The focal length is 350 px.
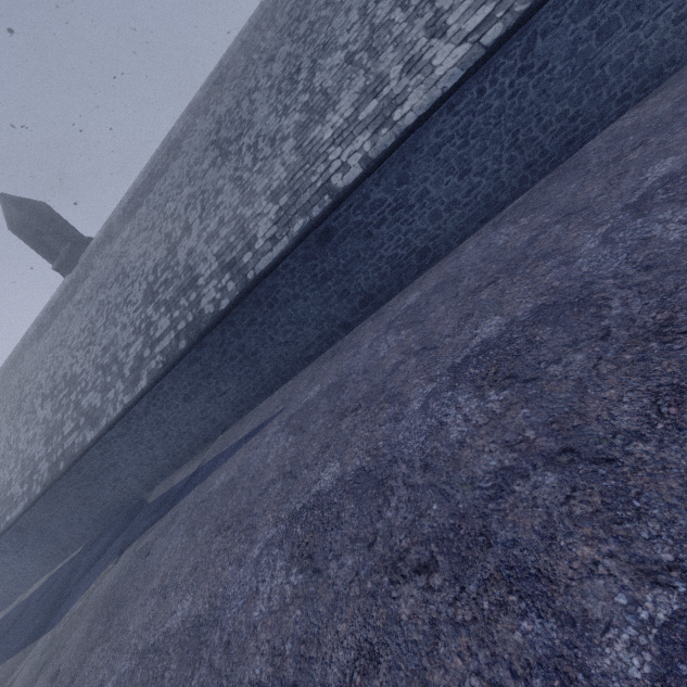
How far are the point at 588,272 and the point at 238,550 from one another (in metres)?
6.67

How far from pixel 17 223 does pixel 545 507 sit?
72.2 ft

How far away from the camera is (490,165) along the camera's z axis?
7.90 m

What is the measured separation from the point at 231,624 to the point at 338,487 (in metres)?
2.15

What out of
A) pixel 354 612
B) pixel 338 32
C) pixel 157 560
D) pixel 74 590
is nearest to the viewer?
pixel 354 612

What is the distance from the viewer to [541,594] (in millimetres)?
2431

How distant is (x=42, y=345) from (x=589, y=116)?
22.8 metres

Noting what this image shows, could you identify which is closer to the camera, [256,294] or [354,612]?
[354,612]

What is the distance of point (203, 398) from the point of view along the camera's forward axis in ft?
37.4

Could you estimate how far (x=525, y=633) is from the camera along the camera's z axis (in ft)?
7.67

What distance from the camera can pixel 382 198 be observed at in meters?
8.35

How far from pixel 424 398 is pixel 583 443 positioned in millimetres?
2269

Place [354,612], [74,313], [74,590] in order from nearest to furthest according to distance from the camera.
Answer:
[354,612], [74,590], [74,313]

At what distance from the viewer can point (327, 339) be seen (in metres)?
10.1

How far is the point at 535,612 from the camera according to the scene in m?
2.38

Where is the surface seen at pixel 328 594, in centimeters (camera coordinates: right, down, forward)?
(-16, 271, 376)

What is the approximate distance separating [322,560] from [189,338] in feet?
26.3

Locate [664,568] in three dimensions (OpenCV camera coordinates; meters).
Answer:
(1.94, 1.35, 2.09)

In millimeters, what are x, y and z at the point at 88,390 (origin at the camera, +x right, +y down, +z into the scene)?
(-9755, 1784, 13274)

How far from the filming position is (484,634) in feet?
8.19

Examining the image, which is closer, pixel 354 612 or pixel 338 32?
pixel 354 612

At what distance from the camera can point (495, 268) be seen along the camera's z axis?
6439mm

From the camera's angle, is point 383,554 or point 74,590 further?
point 74,590
